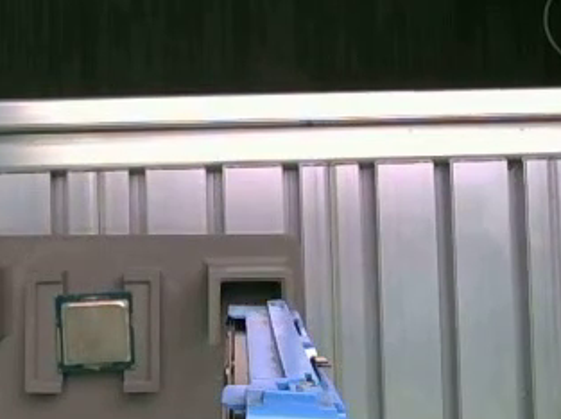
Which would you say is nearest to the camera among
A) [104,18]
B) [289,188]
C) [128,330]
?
[128,330]

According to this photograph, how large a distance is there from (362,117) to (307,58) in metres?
0.847

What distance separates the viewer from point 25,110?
1.155 ft

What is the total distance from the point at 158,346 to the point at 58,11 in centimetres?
94.6

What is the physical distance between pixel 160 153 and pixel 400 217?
0.129 metres

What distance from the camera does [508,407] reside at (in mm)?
380

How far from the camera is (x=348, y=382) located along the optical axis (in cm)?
37.1

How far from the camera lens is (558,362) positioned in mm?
382

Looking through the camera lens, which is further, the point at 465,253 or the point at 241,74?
the point at 241,74

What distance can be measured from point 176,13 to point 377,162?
879mm

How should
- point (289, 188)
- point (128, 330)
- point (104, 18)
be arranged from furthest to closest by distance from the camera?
point (104, 18) > point (289, 188) > point (128, 330)

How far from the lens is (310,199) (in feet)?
1.209

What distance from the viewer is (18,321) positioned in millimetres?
343

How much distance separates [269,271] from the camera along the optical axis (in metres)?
0.337

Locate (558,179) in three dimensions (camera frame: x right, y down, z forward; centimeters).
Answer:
(14.7, -1.6, 38.2)

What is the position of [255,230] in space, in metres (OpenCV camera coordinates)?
(-0.013, 0.010, 0.365)

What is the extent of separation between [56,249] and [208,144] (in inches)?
3.64

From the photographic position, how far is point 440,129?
1.232ft

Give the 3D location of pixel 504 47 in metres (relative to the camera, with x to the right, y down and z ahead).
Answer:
(0.386, -0.281, 1.228)

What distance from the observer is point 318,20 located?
3.909 ft

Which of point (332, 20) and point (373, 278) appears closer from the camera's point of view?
point (373, 278)

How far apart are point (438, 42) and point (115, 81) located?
553mm

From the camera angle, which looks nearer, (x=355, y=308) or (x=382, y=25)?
(x=355, y=308)
